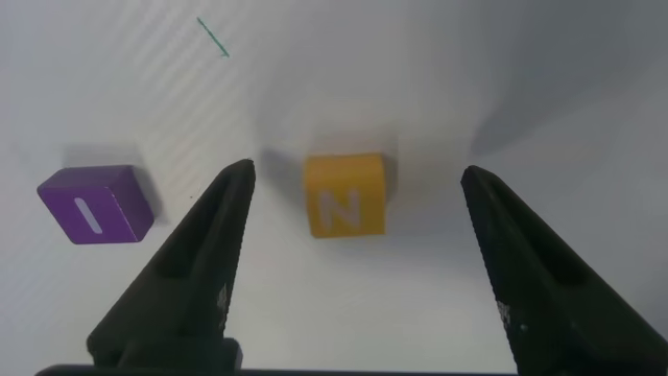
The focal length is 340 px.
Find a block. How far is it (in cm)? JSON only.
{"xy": [91, 196], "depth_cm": 12.7}
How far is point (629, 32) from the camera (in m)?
0.11
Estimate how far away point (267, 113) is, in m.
0.12
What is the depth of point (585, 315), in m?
0.07
